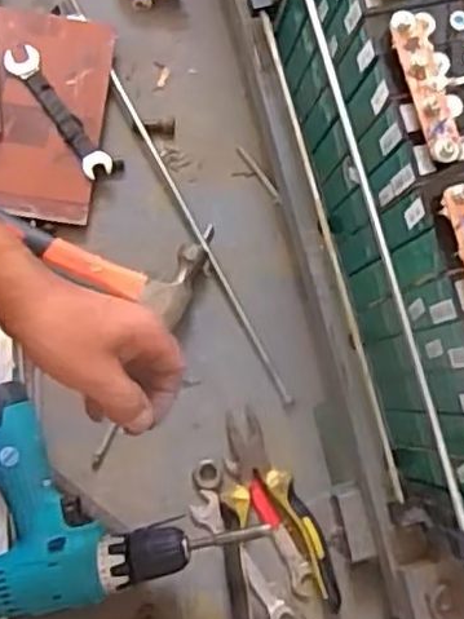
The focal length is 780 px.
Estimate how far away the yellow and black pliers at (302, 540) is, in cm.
73.3
